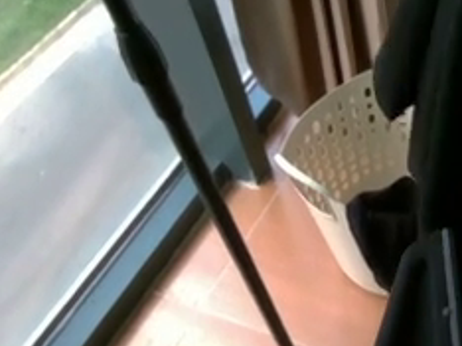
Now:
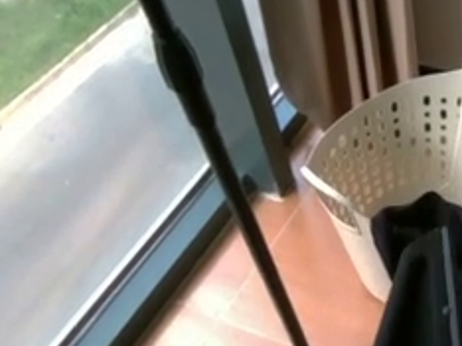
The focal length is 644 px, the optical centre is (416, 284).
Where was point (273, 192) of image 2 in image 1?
[249, 180]
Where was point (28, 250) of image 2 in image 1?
[3, 243]
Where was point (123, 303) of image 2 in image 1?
[101, 294]
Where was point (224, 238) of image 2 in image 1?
[201, 227]
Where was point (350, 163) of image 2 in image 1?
[325, 149]
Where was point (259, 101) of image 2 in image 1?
[231, 89]
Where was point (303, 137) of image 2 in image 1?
[277, 124]
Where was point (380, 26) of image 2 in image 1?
[352, 11]
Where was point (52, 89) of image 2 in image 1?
[21, 81]
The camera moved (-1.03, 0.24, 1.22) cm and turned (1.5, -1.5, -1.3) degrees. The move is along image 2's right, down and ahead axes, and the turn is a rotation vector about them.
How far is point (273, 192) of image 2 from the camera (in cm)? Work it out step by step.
Match in image 1: (249, 180)
Lens distortion: small
With the camera's turn undone = (249, 180) rotated by (-1.5, 1.5, 1.3) degrees = (270, 194)
Disparity in x = 270 - 273 = -3 px, too small to triangulate
Depth by eye ≈ 151.9 cm
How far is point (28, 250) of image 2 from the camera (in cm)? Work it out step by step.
Match in image 1: (3, 243)
Lens distortion: small
With the camera's turn undone = (3, 243) rotated by (-1.5, 1.5, 1.3) degrees = (28, 251)
Disparity in y = 251 - 250 = 1 px, too small to triangulate
Depth by eye ≈ 118.8 cm
